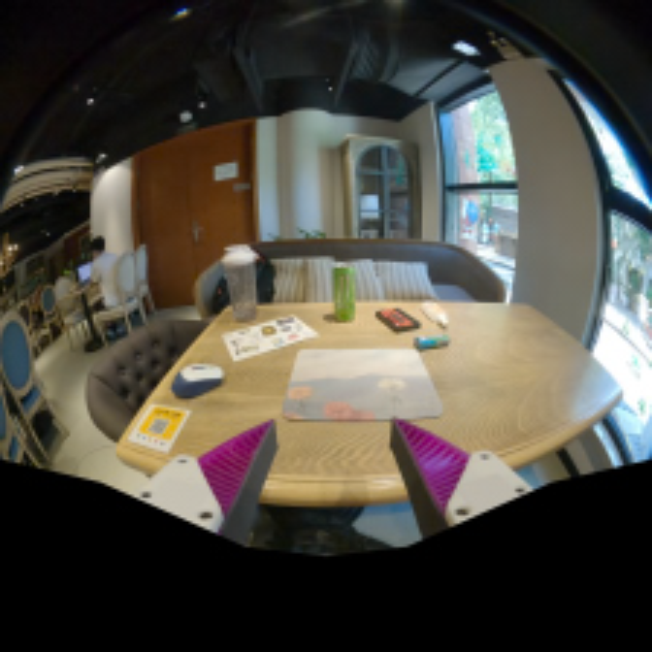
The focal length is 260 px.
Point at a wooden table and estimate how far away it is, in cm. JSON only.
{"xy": [496, 379], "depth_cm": 41.2}
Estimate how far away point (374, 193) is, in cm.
252.1
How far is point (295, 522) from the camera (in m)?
0.654
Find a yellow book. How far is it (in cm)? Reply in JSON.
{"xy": [158, 429], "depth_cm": 32.9}
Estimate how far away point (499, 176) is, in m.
1.394
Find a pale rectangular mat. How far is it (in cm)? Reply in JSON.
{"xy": [365, 382], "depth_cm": 44.4}
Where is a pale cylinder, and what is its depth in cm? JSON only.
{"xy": [240, 280], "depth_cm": 66.1}
